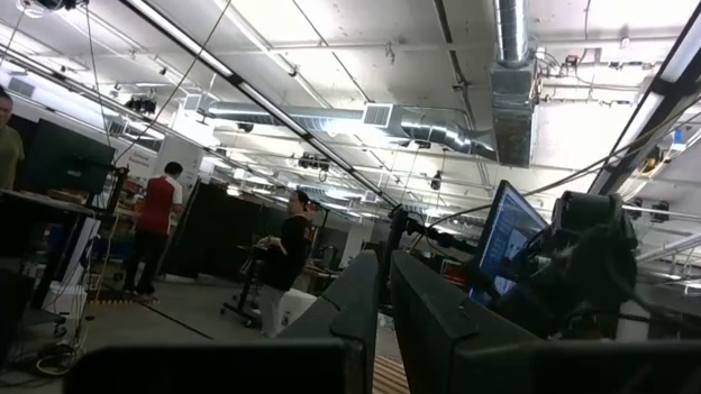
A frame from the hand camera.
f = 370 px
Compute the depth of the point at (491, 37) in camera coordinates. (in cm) approximately 282 cm
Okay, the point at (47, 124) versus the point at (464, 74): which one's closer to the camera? the point at (47, 124)
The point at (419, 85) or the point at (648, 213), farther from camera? the point at (648, 213)
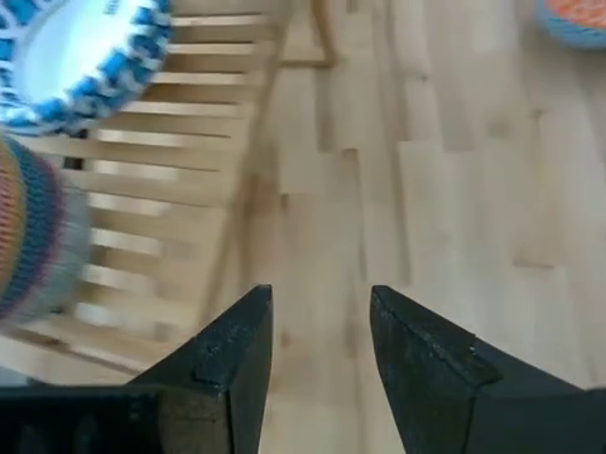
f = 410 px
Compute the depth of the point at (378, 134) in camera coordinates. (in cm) approximately 45 cm
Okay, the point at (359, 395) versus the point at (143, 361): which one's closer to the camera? the point at (143, 361)
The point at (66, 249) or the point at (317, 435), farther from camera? the point at (317, 435)
